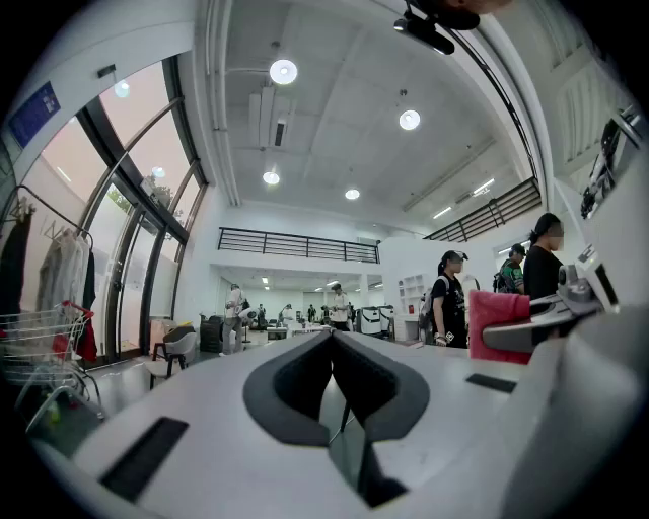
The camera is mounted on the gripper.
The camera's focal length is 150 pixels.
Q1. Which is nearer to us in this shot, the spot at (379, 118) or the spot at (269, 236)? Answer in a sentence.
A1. Checking the spot at (379, 118) against the spot at (269, 236), the one with less depth is the spot at (379, 118).

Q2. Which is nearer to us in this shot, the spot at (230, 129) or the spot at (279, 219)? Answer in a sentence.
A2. Checking the spot at (230, 129) against the spot at (279, 219), the one with less depth is the spot at (230, 129).

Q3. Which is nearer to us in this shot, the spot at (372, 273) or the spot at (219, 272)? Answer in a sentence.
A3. Checking the spot at (372, 273) against the spot at (219, 272), the one with less depth is the spot at (219, 272).

